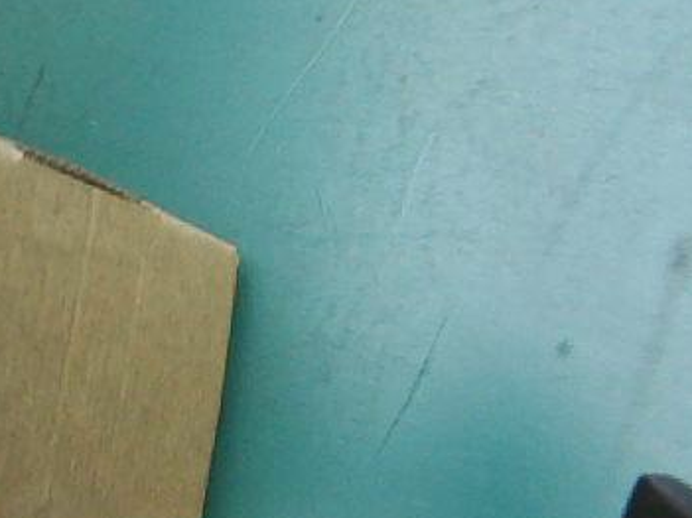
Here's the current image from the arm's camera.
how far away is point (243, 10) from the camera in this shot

292mm

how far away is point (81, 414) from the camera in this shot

182mm

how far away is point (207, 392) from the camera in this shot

262mm

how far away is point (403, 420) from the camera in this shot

270mm

